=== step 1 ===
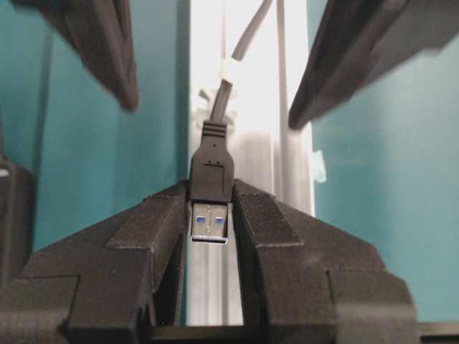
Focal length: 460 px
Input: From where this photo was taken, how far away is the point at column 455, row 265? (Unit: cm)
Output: around 22.8 centimetres
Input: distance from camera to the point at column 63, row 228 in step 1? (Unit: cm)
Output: around 24.0 centimetres
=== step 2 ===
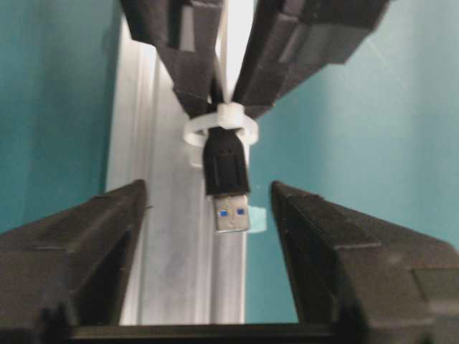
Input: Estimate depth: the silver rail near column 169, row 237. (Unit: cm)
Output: around 19.1 centimetres
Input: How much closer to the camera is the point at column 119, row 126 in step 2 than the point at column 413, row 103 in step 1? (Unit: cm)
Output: 4.6 centimetres
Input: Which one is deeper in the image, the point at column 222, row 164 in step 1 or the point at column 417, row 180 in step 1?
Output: the point at column 417, row 180 in step 1
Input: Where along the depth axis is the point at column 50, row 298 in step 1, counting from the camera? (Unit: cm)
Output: around 7.0 centimetres
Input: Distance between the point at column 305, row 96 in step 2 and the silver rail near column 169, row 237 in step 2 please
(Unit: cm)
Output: around 9.9 centimetres
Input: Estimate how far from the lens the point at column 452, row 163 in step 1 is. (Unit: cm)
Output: around 23.9 centimetres
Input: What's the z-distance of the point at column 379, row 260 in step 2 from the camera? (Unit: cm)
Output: around 8.3 centimetres
